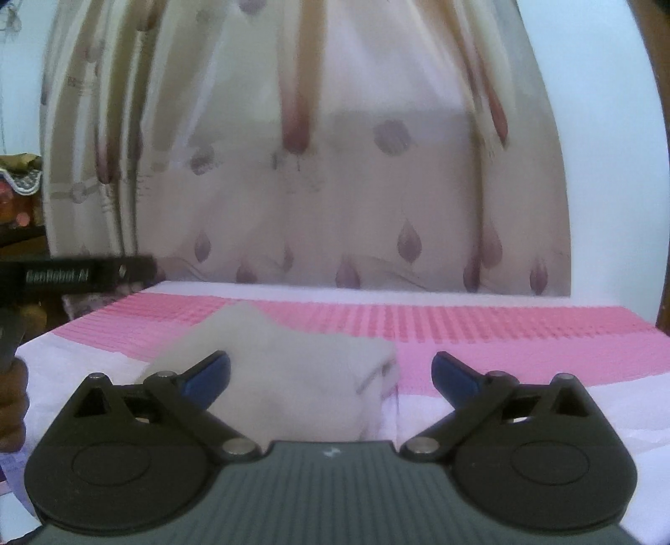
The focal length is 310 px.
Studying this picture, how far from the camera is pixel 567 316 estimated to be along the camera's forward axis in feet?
1.588

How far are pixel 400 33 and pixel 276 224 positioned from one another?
0.526 metres

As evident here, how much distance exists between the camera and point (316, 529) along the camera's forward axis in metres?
0.036

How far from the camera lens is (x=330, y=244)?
0.690 metres

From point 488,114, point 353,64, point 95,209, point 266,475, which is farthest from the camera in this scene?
point 95,209

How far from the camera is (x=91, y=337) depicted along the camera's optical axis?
437 mm

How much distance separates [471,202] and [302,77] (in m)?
0.434

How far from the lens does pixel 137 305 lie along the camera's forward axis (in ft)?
2.019

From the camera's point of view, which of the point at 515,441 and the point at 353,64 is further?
the point at 353,64

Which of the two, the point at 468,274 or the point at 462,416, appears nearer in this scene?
the point at 462,416

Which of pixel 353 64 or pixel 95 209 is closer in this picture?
pixel 353 64

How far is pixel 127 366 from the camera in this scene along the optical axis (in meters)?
0.370

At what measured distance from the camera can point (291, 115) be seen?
0.569 metres

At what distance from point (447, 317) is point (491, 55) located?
53.1 centimetres

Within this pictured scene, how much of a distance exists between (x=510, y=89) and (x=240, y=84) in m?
0.604

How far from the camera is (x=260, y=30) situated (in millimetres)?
580

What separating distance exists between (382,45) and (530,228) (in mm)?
502

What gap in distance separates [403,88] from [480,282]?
44.4 cm

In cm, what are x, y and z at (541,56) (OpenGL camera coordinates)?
(47.1, 49.9, -46.1)

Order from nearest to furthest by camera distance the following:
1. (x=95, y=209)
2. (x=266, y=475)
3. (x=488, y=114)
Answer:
1. (x=266, y=475)
2. (x=488, y=114)
3. (x=95, y=209)

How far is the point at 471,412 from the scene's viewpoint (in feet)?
0.218

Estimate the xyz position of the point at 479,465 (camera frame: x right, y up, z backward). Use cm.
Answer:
(2.7, -3.5, -4.7)

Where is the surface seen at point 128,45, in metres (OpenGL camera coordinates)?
(-0.609, 0.690, -0.594)
